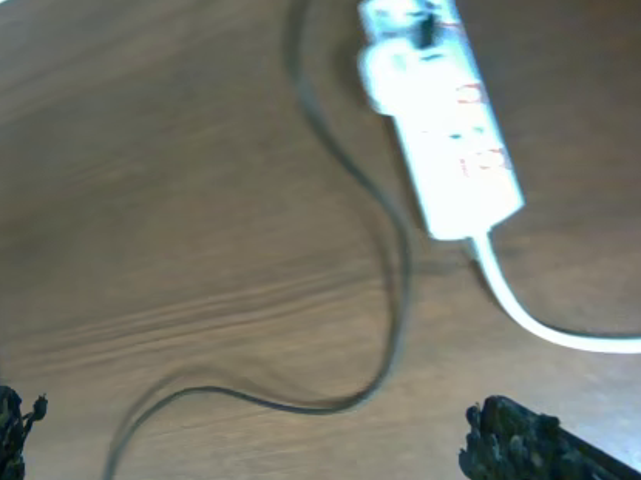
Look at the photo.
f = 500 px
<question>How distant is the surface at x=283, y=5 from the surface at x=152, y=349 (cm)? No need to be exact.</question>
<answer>34 centimetres or so.</answer>
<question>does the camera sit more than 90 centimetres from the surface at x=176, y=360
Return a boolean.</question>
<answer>False</answer>
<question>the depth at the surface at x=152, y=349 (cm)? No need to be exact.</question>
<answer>It's roughly 42 centimetres from the lens.</answer>
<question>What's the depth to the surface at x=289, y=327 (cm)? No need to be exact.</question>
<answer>It's about 41 centimetres away.</answer>
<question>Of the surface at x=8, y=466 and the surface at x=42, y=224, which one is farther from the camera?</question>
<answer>Probably the surface at x=42, y=224.</answer>
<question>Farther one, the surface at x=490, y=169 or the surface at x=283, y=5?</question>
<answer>Probably the surface at x=283, y=5.</answer>
